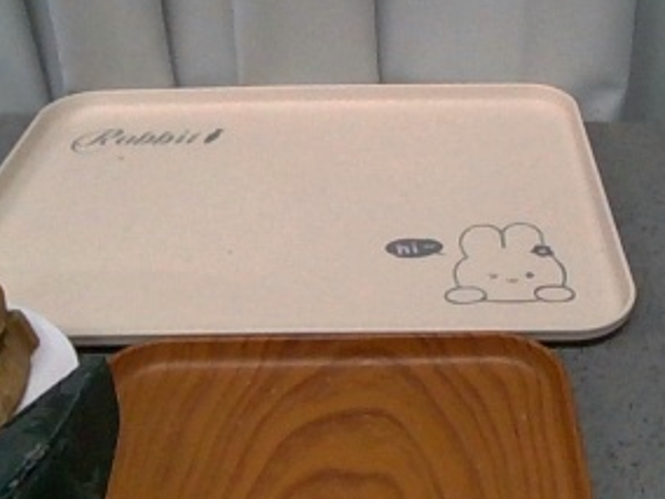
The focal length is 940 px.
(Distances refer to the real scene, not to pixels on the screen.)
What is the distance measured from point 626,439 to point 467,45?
32.3 centimetres

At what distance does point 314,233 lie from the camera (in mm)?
544

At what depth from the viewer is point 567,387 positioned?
419 millimetres

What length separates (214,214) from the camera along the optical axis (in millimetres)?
565

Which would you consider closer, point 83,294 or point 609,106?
point 83,294

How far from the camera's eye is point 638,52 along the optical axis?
24.79 inches

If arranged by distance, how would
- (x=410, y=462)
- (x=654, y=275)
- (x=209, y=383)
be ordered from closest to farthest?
(x=410, y=462), (x=209, y=383), (x=654, y=275)

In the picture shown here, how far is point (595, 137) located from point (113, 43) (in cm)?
33.8

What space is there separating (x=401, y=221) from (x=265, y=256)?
8.2cm

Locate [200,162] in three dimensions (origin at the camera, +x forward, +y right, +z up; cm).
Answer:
(61.2, -8.5, 5.7)

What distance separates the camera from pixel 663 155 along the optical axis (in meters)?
0.595

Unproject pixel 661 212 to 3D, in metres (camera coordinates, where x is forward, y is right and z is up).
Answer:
(0.543, 0.197, 0.022)

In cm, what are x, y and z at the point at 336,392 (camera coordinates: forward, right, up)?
(43.7, 0.3, -6.5)

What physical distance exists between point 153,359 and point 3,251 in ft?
0.474

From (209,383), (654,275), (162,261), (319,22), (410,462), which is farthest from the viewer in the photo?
(319,22)

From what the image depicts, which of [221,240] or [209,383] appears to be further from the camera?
[221,240]

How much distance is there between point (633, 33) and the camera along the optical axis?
2.033 ft

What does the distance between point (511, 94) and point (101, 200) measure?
28.5cm

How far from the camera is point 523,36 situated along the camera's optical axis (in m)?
0.623

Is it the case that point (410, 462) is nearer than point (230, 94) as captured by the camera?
Yes

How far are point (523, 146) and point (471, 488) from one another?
0.926 ft

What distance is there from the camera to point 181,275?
0.520 metres

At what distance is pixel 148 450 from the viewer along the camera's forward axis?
0.418 meters
